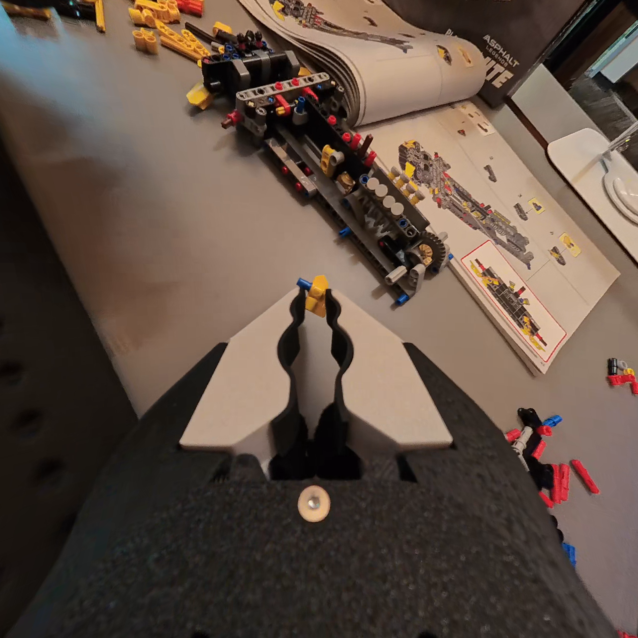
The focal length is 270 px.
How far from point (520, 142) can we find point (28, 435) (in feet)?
1.626

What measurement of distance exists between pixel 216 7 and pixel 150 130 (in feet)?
0.550

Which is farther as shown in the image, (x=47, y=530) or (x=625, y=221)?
(x=625, y=221)

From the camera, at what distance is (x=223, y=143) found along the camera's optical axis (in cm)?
19.9

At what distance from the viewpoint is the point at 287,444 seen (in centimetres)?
7.7

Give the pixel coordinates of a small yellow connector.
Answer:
[319,283]

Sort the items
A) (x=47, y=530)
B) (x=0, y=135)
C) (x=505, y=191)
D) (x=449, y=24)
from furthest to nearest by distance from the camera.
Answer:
(x=449, y=24)
(x=505, y=191)
(x=0, y=135)
(x=47, y=530)

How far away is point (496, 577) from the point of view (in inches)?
1.62

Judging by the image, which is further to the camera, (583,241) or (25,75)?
(583,241)

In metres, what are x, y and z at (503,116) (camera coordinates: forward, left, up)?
(0.335, -0.230, 0.253)

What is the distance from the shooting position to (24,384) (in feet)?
0.350

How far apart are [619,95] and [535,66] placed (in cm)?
370.5

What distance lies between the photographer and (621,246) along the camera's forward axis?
0.316m

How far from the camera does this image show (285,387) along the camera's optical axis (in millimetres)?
78

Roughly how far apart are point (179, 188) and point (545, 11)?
0.390m

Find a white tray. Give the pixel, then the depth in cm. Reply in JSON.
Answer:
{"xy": [580, 162], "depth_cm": 34.7}

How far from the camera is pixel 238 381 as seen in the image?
3.15 inches

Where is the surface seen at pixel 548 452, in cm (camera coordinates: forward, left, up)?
(19.2, -16.5, -9.6)

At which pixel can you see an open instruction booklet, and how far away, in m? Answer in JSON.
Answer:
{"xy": [500, 224], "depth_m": 0.258}

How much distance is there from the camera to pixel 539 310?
0.235 m
